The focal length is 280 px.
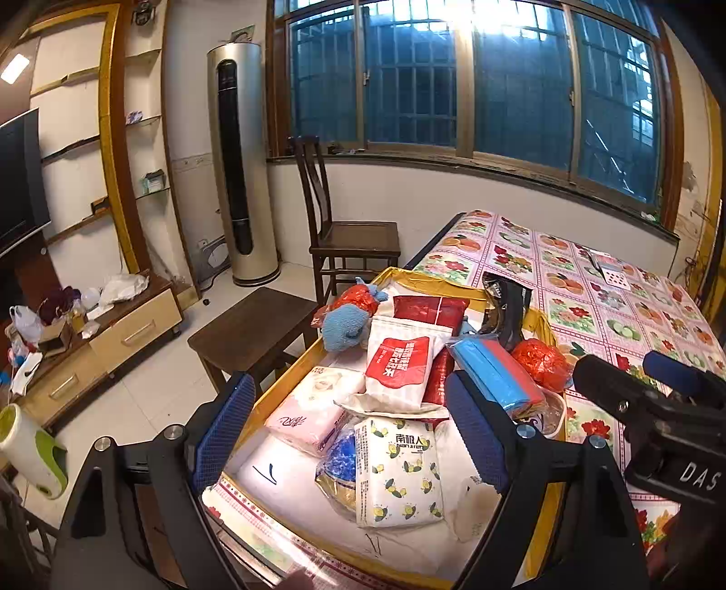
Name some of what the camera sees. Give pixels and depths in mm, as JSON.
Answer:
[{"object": "pink tissue pack", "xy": [308, 410], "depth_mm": 194}, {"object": "lemon-print tissue pack", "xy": [397, 472], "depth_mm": 139}, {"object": "shallow gold-rimmed tray", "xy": [542, 322], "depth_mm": 284}, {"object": "white-and-red pack", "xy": [399, 368], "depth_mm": 181}]

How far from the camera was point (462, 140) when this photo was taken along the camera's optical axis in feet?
4.27

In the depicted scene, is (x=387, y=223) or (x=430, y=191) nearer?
(x=430, y=191)

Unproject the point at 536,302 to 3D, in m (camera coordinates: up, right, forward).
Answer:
(-0.008, 0.310, 0.388)

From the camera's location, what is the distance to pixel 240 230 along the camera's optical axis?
178.2cm

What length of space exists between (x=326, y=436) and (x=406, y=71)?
6.342ft

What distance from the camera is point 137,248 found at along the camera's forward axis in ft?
4.61

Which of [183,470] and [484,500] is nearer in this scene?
[183,470]

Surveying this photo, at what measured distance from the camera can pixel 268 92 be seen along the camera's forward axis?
1583mm

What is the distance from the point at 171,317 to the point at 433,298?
1.56 m

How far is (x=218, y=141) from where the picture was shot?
1.45 meters

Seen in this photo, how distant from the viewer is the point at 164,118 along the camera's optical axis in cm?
117.5

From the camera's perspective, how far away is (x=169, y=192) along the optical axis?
144.0 centimetres

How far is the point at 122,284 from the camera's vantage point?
1267 millimetres

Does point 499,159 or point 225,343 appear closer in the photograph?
point 225,343

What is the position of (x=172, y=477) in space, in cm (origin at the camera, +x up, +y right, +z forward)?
(-4.5, -4.4, 4.8)

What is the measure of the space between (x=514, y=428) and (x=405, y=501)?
0.10m

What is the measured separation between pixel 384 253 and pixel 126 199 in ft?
5.16
